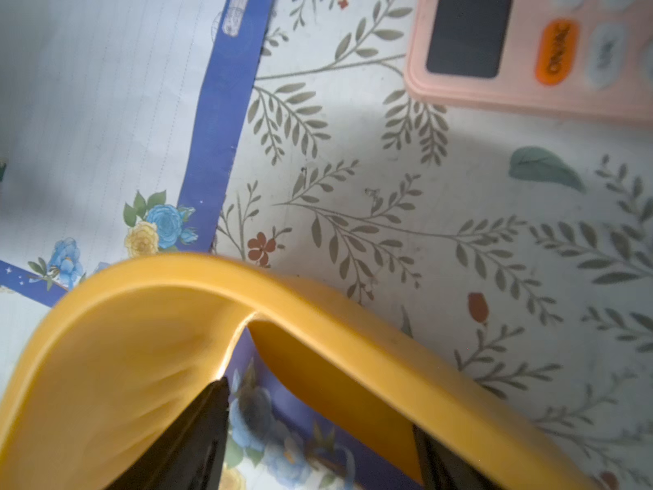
Camera distance of the spot at pixel column 202, row 204 in centimeters? -> about 12.2 centimeters
Please report the distance between the lens and the spot at pixel column 201, row 150. I need it in centimeters. -> about 12.2 centimeters
Is the spot at pixel column 162, row 155 set back farther from the camera than the spot at pixel column 524, row 410? Reply YES or NO. -> YES
Could you check which is nearer to the camera, the spot at pixel column 88, row 77 or the spot at pixel column 407, row 197? -> the spot at pixel column 407, row 197
What is the Euclidean distance between the spot at pixel column 162, row 155 and the spot at pixel column 407, row 197 in centimeters? -> about 11.2 centimeters
